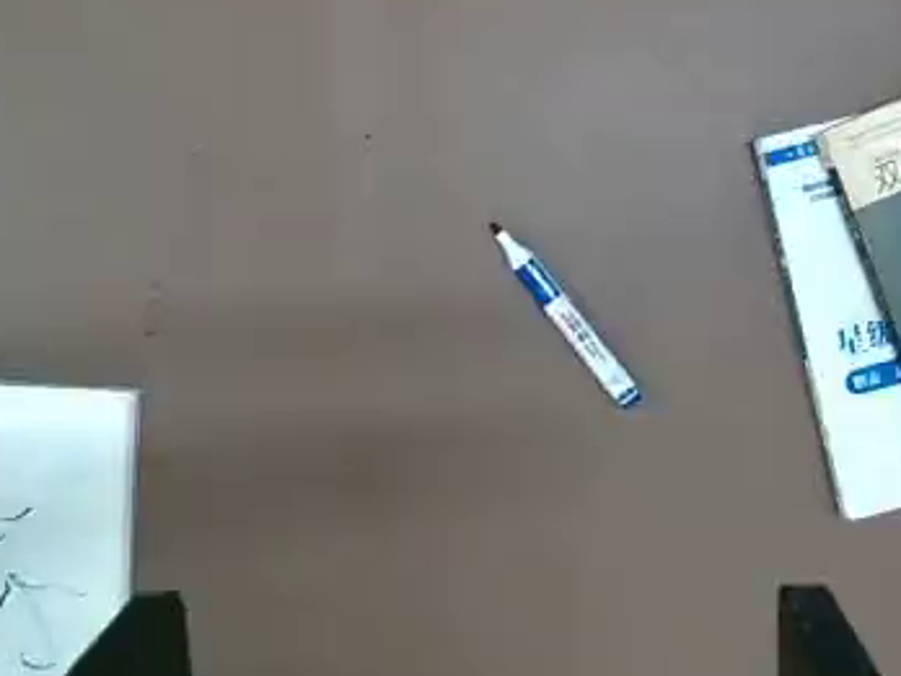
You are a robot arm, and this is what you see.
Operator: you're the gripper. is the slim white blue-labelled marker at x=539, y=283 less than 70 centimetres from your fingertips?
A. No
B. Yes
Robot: B
